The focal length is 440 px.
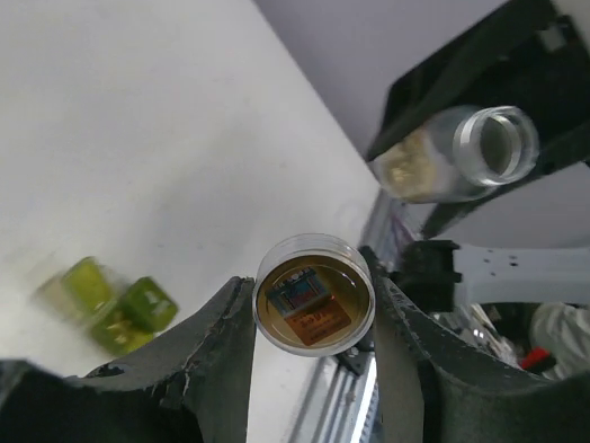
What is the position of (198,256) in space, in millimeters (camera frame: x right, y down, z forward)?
(-93, 34, 431)

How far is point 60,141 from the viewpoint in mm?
367

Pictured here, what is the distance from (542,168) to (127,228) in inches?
12.55

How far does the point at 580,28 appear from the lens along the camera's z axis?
0.235 metres

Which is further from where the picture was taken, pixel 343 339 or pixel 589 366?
pixel 589 366

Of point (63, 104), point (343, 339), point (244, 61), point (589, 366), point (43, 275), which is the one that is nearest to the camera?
point (343, 339)

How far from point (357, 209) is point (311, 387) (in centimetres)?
30.5

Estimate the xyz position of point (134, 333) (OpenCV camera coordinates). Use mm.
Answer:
(-121, 84, 336)

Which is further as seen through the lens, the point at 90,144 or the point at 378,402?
the point at 90,144

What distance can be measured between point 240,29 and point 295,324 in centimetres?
57.5

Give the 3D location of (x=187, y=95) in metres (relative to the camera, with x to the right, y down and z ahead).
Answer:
(-0.119, -0.140, 0.500)

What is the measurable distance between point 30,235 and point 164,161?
14.9 cm

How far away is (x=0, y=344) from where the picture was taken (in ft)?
0.937

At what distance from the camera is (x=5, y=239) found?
1.019 feet

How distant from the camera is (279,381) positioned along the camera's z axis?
1.460ft

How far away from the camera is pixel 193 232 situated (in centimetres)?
43.5

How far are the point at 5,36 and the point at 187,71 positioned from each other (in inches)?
7.28

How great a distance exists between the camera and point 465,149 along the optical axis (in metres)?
0.200

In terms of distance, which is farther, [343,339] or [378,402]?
[343,339]

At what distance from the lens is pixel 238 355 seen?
0.269 ft

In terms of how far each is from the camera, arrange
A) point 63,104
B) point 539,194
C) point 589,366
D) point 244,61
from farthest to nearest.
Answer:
point 589,366 > point 539,194 > point 244,61 > point 63,104

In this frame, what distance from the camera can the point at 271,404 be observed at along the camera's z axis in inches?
3.91

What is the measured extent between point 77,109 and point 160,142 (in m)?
0.081
